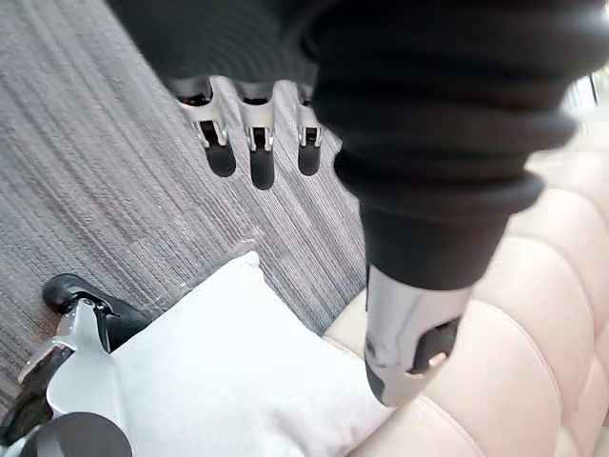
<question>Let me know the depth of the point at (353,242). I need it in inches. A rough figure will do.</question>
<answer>approx. 28 inches</answer>
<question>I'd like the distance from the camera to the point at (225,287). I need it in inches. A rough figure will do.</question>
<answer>approx. 21 inches</answer>
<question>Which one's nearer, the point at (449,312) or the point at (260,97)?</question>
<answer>the point at (449,312)</answer>
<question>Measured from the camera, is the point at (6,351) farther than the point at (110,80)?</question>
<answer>no</answer>
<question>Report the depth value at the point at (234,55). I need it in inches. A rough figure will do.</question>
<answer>approx. 3 inches</answer>
